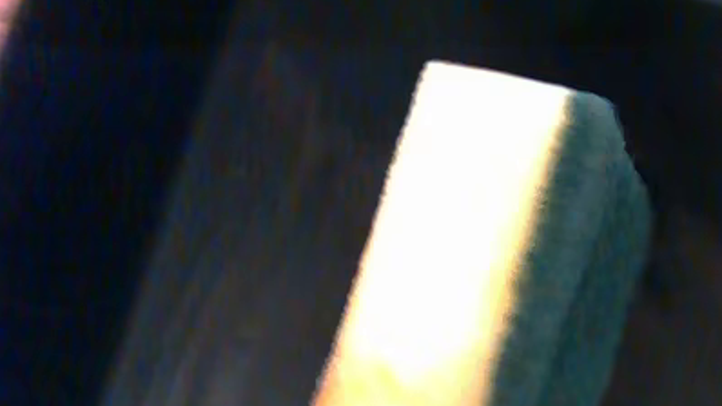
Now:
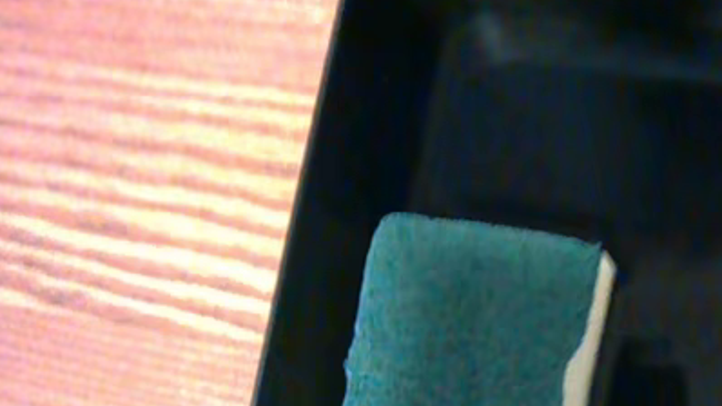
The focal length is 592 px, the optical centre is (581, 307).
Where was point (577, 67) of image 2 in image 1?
out of view
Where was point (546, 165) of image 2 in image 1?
[410, 9]
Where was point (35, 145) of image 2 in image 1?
out of view
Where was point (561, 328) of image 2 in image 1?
moved
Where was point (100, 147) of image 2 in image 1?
out of view
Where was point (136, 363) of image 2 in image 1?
out of view
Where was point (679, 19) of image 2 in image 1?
out of view
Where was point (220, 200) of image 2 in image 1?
out of view
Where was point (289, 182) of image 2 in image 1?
out of view
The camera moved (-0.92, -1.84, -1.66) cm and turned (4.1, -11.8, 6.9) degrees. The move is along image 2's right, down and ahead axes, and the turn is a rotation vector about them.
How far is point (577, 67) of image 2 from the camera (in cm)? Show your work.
Match in image 1: out of view, so can't triangulate
Estimated depth ≈ 18.0 cm
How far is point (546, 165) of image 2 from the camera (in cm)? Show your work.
Match in image 1: (410, 9)
Lens distortion: small
Corrected for the turn = (410, 9) rotated by (-4.1, 11.8, -6.9) degrees = (510, 85)
Shift in y = 85 − 165 = -80 px
Pixels from centre = 85 − 307 = -222 px
Depth = (focal length × move down − pixels from centre × move ahead) ÷ shift = (592 × (-1.84) − (-222) × (-1.66)) ÷ (-80) = (-1089.28 − 368.52) ÷ (-80) = -1457.8 ÷ (-80) = 18.2 cm
